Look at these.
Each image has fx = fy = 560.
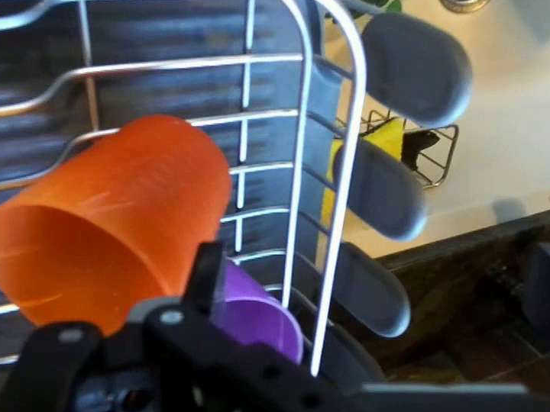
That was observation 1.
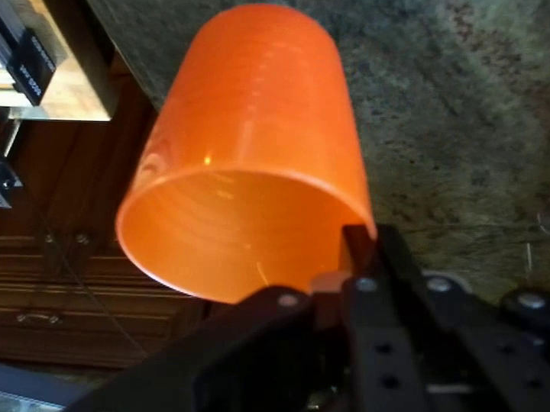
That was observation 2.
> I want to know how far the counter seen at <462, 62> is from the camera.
0.238 meters
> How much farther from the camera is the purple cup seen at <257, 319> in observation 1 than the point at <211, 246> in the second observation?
0.054 meters
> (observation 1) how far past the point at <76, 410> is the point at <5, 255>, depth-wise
0.108 meters
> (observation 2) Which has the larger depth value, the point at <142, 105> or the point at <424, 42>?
The point at <142, 105>
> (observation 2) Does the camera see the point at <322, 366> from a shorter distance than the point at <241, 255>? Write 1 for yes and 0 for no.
1
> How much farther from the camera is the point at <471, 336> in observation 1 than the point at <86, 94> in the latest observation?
0.189 meters
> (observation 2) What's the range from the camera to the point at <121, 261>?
1.120 meters
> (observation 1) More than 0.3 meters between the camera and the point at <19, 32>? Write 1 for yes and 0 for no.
0
